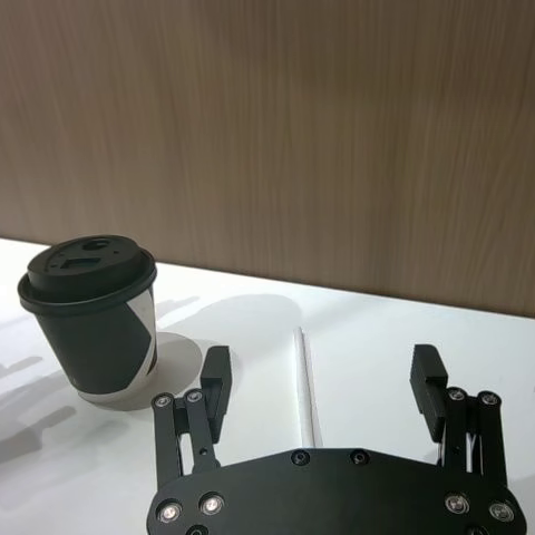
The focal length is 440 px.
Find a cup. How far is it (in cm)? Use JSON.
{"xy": [87, 289], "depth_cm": 27.1}
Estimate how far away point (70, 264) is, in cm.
29.1
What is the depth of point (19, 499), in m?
0.263
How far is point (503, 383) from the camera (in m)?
0.338
